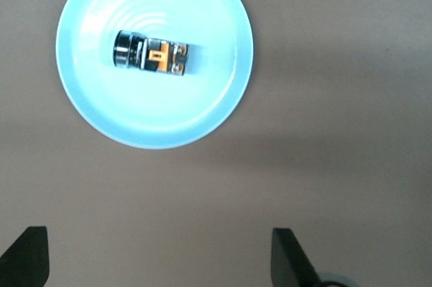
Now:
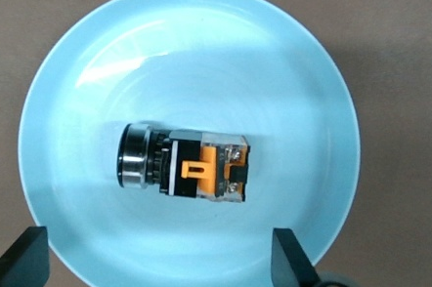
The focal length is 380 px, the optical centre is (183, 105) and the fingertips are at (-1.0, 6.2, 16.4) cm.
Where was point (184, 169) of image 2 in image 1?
[150, 55]
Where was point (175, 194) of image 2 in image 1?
[144, 69]
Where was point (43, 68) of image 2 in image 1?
out of view
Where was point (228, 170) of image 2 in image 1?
[175, 57]
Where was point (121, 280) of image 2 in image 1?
[112, 121]
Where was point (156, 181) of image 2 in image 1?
[135, 62]
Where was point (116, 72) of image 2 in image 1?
[116, 1]
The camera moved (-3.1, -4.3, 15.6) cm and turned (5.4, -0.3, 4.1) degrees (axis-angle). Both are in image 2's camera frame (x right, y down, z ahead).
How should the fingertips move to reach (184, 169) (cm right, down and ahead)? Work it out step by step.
Match in image 1: (150, 55)
Lens distortion: small
Corrected for the turn = (150, 55) rotated by (-5.4, 0.3, -4.1) degrees = (150, 93)
Shift in y = 93 - 169 = -76 px
Pixels from centre = 93 - 105 = -12 px
Depth = (focal length × move down - pixels from centre × move ahead) / shift = (380 × (-4.3) - (-12) × 15.6) / (-76) = (-1634 - (-187.2)) / (-76) = -1446.8 / (-76) = 19.0 cm
Right of the camera = (x - centre x) × depth / focal length = (184 - 183) × 19.0 / 380 = 0.1 cm
Down from the camera = (y - centre y) × depth / focal length = (169 - 105) × 19.0 / 380 = 3.2 cm
From the fingertips = (right, down, depth) - fingertips = (0.1, 3.2, 19.0) - (-1.0, 6.2, 16.4) = (1.1, -3.0, 2.6) cm
Is that point where the fingertips would close? no
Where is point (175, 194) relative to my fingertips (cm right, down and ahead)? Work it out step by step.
Match in image 1: (144, 69)
Lens distortion: small
Corrected for the turn = (144, 69) rotated by (-5.4, 0.3, -4.1) degrees = (145, 108)
Shift in y = 108 - 194 = -86 px
Pixels from centre = 108 - 105 = 3 px
Depth = (focal length × move down - pixels from centre × move ahead) / shift = (380 × (-4.3) - 3 × 15.6) / (-86) = (-1634 - 46.8) / (-86) = -1680.8 / (-86) = 19.5 cm
Right of the camera = (x - centre x) × depth / focal length = (175 - 183) × 19.5 / 380 = -0.4 cm
Down from the camera = (y - centre y) × depth / focal length = (194 - 105) × 19.5 / 380 = 4.6 cm
From the fingertips = (right, down, depth) - fingertips = (-0.4, 4.6, 19.5) - (-1.0, 6.2, 16.4) = (0.6, -1.6, 3.1) cm
Is that point where the fingertips would close? no
